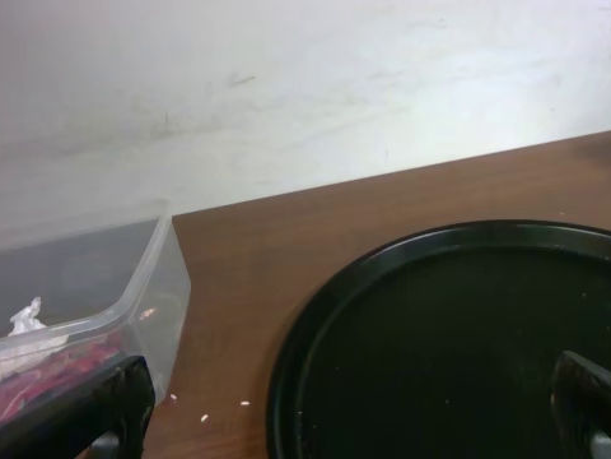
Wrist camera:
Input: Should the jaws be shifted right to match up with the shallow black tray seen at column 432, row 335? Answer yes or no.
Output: Yes
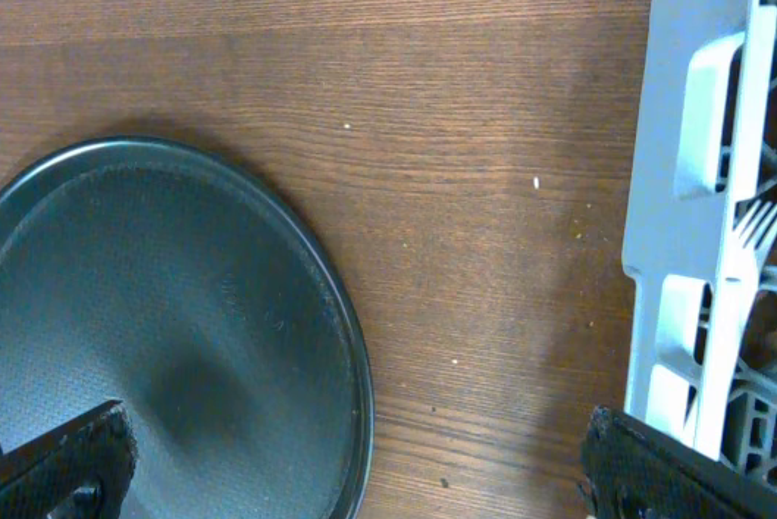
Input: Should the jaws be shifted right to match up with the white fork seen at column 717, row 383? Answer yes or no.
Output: Yes
